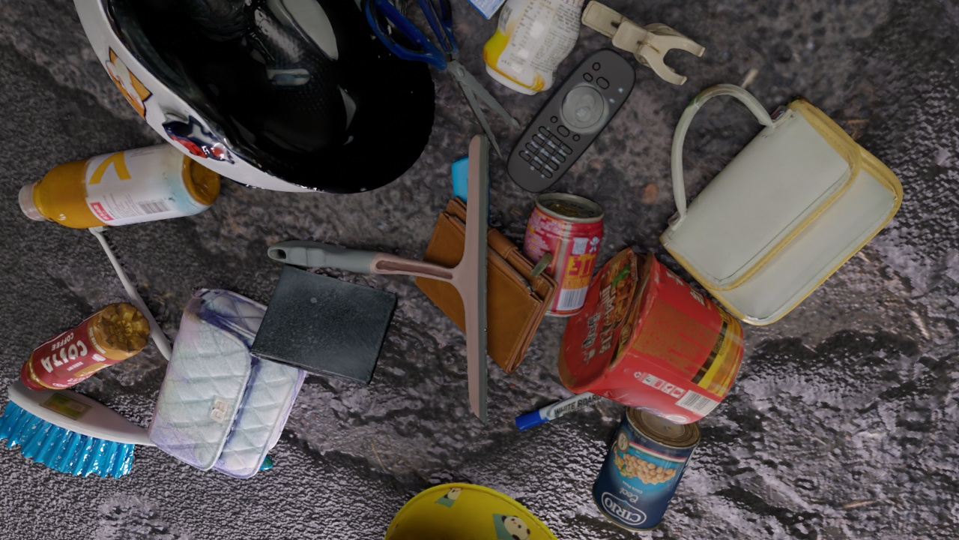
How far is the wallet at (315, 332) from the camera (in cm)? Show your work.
Edges: (266, 309), (383, 344)
Physical size ≈ 11.9 cm
Size in the image = √((383 - 266)² + (344 - 309)²) = 122 px
Focal length ≈ 690 px
Depth = focal length · physical size / size in the image = 690 · 11.9 / 122 = 67.3 cm
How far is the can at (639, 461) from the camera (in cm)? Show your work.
Edges: (664, 419), (619, 526)
Physical size ≈ 11.6 cm
Size in the image = √((664 - 619)² + (526 - 419)²) = 116 px
Depth = focal length · physical size / size in the image = 690 · 11.6 / 116 = 69.0 cm
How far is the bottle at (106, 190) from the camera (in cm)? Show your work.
Edges: (18, 202), (218, 174)
Physical size ≈ 19.0 cm
Size in the image = √((218 - 18)² + (202 - 174)²) = 202 px
Depth = focal length · physical size / size in the image = 690 · 19.0 / 202 = 64.9 cm
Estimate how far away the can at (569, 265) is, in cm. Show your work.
Edges: (577, 195), (548, 315)
Physical size ≈ 10.9 cm
Size in the image = √((577 - 548)² + (315 - 195)²) = 123 px
Depth = focal length · physical size / size in the image = 690 · 10.9 / 123 = 61.1 cm
